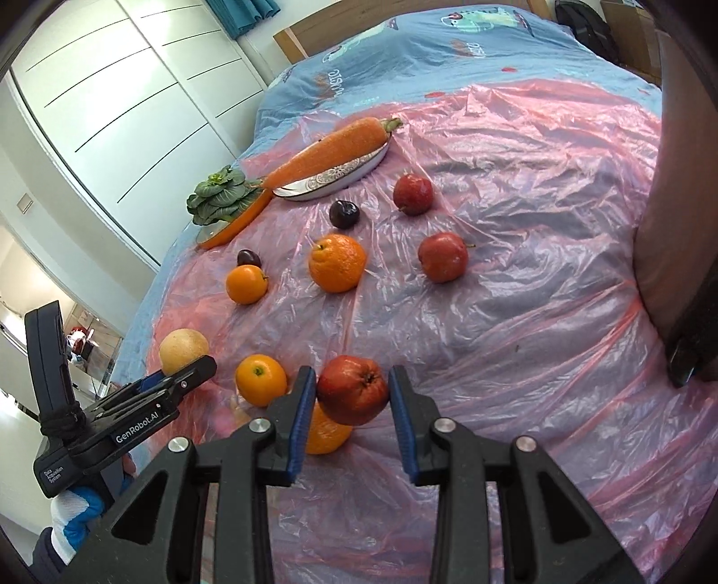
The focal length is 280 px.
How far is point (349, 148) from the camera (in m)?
0.316
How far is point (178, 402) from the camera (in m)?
0.151
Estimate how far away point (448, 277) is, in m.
0.162
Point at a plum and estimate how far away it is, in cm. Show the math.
Pixel: (344, 213)
Opposite edges: (329, 212), (360, 218)
Apparent span = √((360 − 329)² + (218 − 212)²) = 32 px
Physical span ≈ 3.0 cm
Distance from the camera = focal length × physical span ÷ apparent span = 280 × 3.0 ÷ 32 = 26.2 cm
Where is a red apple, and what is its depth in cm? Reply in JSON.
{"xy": [352, 388], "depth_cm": 10.3}
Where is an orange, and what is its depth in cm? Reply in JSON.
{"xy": [325, 431], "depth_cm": 13.2}
